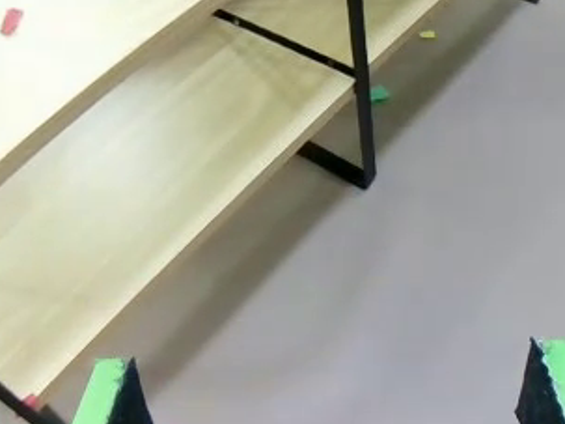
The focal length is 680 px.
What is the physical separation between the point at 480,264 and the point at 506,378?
12.5 centimetres

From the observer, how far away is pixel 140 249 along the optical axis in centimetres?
52.9

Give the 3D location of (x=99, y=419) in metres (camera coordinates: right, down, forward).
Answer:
(-0.033, 0.037, 0.116)

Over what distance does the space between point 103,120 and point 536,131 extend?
0.481 meters

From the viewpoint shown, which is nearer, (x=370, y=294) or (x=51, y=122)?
(x=51, y=122)

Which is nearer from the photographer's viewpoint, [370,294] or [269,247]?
[370,294]

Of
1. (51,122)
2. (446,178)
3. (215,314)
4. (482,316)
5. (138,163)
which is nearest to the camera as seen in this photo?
(51,122)

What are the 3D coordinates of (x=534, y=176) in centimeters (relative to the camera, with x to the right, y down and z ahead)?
(27.7, -3.9, 71.1)

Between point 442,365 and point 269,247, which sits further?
point 269,247

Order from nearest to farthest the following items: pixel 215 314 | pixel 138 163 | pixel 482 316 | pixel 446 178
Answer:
pixel 138 163 → pixel 482 316 → pixel 215 314 → pixel 446 178

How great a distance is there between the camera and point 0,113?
0.378m

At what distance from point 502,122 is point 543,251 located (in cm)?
18.2

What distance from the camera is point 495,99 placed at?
78.6 cm

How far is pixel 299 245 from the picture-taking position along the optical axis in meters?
0.701

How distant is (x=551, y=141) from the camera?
73.5 centimetres

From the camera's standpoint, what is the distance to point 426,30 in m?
0.875

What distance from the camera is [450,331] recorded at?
0.620 meters

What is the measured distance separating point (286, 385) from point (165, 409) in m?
0.117

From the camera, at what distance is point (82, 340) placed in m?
0.485

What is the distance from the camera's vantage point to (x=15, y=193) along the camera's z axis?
1.917 feet

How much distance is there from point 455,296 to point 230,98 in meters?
0.286

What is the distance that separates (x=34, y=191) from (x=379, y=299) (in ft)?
1.115

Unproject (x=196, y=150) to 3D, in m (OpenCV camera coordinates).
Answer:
(-0.075, -0.053, 0.582)
